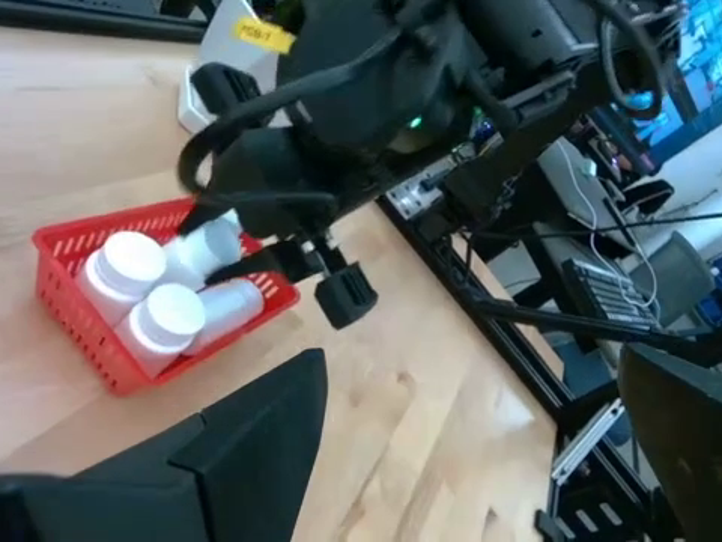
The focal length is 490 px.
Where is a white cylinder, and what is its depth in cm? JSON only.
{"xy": [125, 265], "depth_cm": 28.7}
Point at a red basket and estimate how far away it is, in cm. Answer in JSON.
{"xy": [65, 241], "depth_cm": 29.1}
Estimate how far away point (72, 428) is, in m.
0.286
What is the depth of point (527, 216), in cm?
112.5
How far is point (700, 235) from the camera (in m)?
5.117
